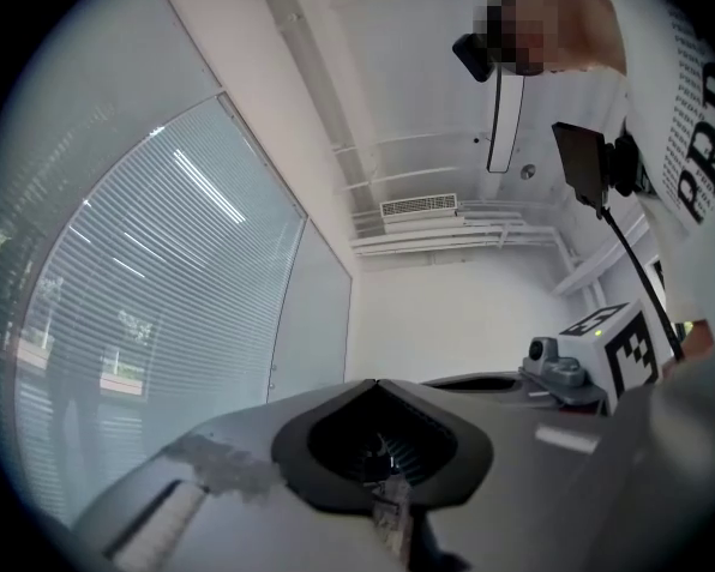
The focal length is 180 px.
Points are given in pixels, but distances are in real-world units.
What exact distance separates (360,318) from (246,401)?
1.76 m

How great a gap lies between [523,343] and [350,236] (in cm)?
273.7

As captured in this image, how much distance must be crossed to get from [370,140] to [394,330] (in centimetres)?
236.7

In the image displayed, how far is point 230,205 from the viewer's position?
0.81 meters

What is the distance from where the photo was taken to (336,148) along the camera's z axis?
6.595ft

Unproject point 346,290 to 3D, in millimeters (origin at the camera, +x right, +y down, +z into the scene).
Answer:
(-144, 61, 2270)

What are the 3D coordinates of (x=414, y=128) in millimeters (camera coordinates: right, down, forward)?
(631, -1816, 1624)

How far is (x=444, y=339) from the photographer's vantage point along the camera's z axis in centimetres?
202.1

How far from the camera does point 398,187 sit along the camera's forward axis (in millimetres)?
2335

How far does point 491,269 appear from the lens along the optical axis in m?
2.24

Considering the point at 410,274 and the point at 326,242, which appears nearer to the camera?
the point at 326,242

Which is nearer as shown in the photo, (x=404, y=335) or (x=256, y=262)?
(x=256, y=262)

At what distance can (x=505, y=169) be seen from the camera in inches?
48.96

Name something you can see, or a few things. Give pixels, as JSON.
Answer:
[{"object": "marker cube", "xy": [619, 345]}]

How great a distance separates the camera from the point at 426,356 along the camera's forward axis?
1.99 meters

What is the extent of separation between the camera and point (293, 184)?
1.32 meters

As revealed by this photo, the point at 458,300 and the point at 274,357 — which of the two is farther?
the point at 458,300

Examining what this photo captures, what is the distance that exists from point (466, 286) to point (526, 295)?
0.90 metres
